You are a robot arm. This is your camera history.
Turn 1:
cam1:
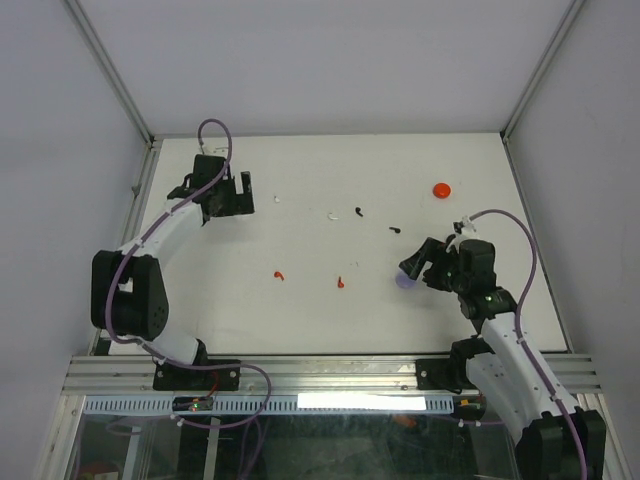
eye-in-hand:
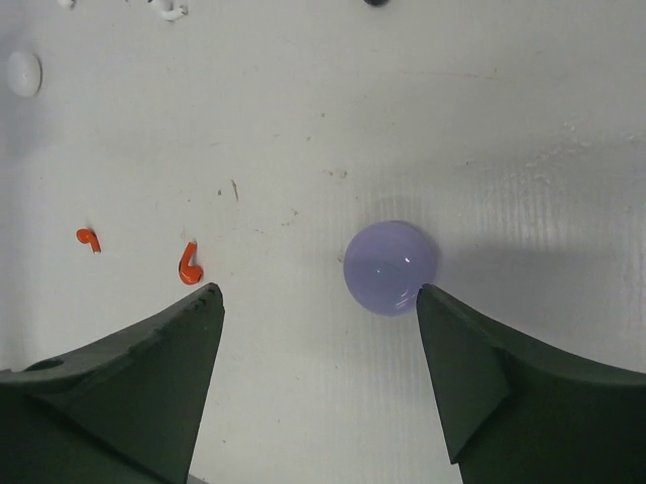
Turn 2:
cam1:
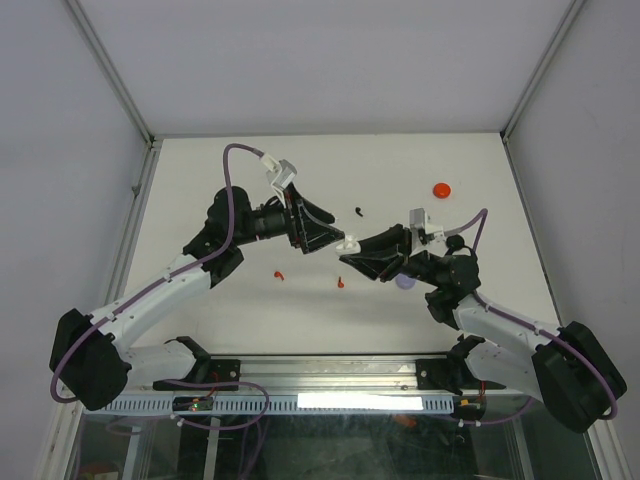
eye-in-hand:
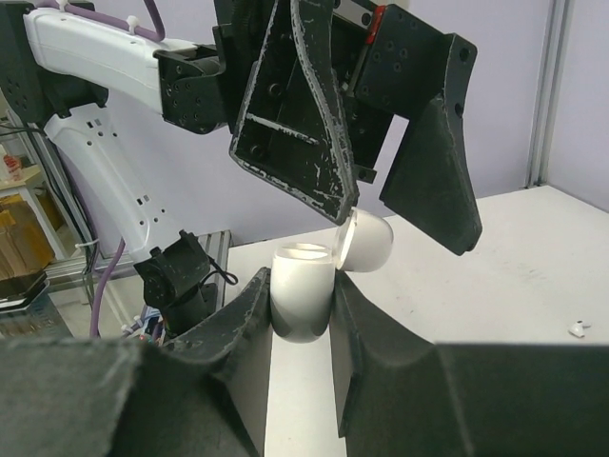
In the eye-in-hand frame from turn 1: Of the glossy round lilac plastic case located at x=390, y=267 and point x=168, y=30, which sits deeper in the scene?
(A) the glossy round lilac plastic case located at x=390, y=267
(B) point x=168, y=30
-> (B)
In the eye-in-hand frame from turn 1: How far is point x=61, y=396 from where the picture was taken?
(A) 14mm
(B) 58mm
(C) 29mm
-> (B)
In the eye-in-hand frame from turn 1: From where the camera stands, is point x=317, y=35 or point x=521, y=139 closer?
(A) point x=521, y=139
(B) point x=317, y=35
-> (A)
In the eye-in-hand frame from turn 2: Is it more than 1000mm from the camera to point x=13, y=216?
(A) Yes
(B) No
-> (B)
